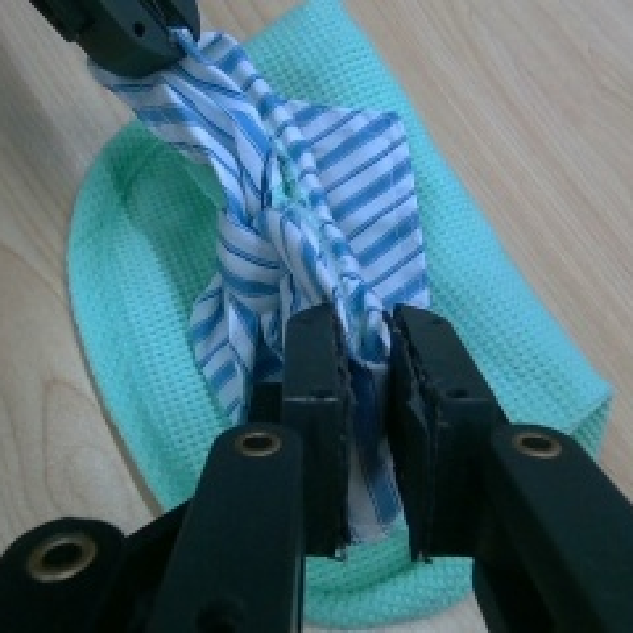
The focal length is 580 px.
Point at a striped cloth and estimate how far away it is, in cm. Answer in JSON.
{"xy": [317, 243], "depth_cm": 9.9}
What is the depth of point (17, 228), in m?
0.17
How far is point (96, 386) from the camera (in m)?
0.15
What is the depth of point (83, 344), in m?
0.16
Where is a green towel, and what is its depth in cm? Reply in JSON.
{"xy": [143, 220], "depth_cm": 18.1}
